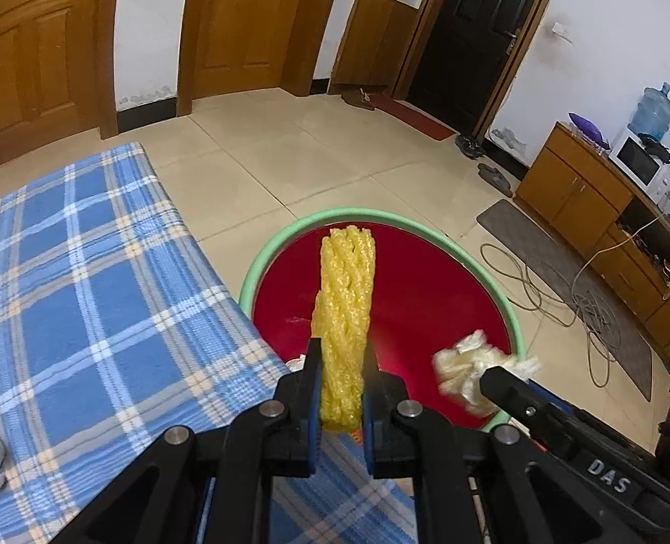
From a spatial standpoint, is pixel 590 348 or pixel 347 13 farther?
pixel 347 13

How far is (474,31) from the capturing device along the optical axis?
1.77 metres

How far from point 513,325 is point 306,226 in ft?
0.69

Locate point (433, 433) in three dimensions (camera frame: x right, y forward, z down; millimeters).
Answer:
(24, 66, 39)

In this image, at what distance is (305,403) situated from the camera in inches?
3.15

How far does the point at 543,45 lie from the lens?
1382 mm

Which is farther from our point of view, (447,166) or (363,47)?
(363,47)

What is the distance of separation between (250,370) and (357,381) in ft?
0.29

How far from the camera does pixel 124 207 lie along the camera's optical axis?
0.738 ft

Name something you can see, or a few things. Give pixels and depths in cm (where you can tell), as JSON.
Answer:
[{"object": "blue plaid cloth", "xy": [84, 278], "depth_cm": 17.3}, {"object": "yellow foam net sleeve", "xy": [347, 308]}]

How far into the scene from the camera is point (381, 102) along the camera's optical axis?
2299 mm

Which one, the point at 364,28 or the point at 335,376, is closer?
the point at 335,376

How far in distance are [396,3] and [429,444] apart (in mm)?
2677

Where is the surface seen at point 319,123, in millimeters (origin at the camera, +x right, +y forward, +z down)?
(-96, 1712, -880)

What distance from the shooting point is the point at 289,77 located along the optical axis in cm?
192.3

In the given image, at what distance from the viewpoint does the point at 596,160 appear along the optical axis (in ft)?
3.69

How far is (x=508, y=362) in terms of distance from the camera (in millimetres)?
176

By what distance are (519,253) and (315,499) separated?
149.5 cm
